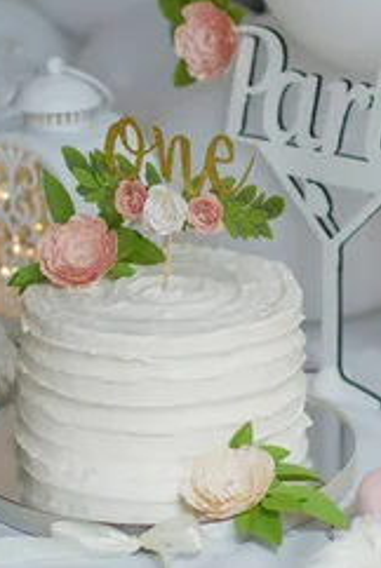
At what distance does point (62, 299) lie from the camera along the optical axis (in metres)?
1.68

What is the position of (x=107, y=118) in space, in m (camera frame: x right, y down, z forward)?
(-0.11, -0.21, 2.20)

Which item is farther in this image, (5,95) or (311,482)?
(5,95)

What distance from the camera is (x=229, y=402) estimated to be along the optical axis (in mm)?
1594

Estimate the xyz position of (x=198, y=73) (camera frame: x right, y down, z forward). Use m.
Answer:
(0.01, -0.25, 2.05)

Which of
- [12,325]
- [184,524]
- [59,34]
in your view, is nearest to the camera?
[184,524]

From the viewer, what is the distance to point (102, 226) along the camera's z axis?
1.68 metres

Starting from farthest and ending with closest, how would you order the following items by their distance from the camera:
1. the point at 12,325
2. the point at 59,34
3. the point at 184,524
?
the point at 59,34, the point at 12,325, the point at 184,524

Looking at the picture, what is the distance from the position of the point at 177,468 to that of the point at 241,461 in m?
0.07

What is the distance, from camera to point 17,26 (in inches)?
102

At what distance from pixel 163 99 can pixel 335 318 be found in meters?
0.52

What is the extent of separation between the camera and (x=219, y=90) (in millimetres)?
2227

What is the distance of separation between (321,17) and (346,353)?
1.53 feet

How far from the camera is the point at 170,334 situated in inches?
61.8

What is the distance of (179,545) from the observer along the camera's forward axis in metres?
1.57

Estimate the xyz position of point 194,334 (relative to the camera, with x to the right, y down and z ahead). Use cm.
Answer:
(0, 5, 156)

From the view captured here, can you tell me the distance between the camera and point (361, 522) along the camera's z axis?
1.46m

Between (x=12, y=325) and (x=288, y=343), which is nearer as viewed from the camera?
(x=288, y=343)

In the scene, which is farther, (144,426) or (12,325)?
(12,325)

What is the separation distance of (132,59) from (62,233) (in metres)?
0.82

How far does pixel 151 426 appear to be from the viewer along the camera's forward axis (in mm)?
1578

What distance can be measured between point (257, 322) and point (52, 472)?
10.0 inches

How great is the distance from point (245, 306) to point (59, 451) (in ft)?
0.75
